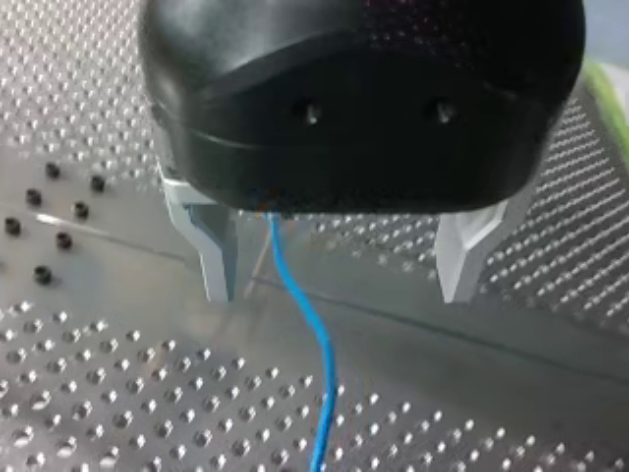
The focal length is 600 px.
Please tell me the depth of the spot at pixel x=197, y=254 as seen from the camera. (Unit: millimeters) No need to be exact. 390 mm.
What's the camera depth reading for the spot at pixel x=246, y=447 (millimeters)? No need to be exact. 298 mm.
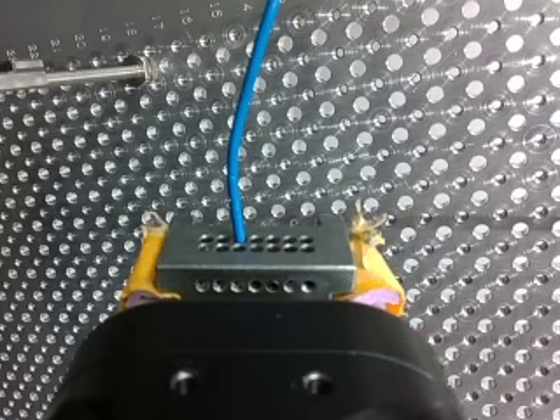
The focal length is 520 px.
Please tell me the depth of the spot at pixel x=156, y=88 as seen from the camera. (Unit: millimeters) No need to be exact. 340 mm.
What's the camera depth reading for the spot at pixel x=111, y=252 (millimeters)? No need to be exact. 390 mm.
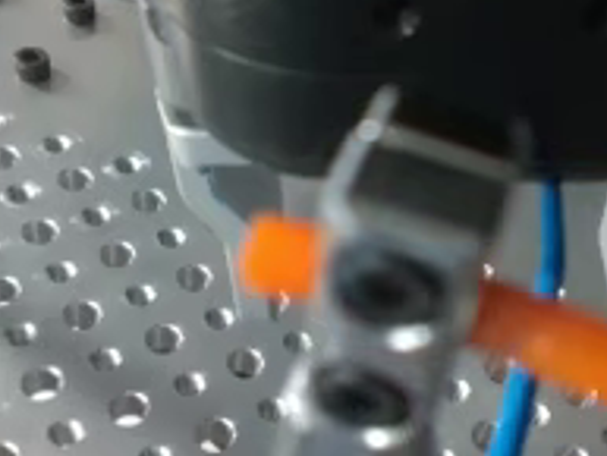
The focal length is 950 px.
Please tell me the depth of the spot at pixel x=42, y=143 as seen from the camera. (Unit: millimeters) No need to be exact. 265 mm.
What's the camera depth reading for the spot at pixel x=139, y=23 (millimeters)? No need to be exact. 304 mm.
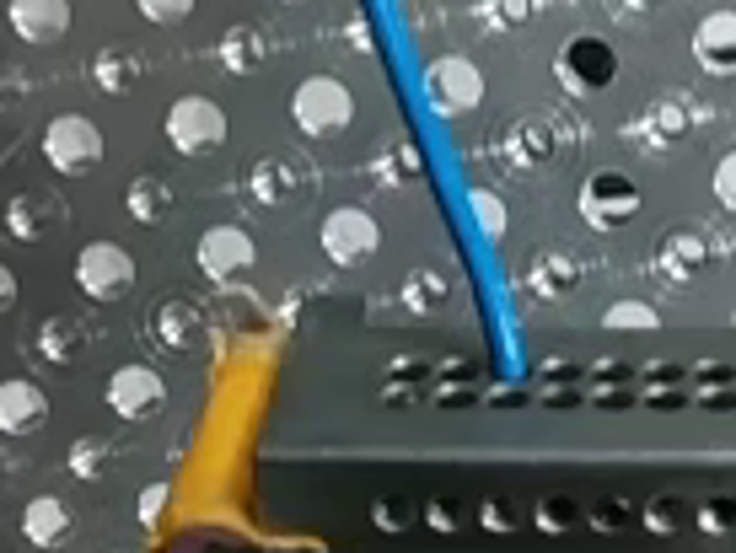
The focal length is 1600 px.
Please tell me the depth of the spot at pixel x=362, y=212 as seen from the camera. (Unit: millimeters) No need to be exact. 246 mm.
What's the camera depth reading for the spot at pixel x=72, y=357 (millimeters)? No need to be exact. 264 mm.
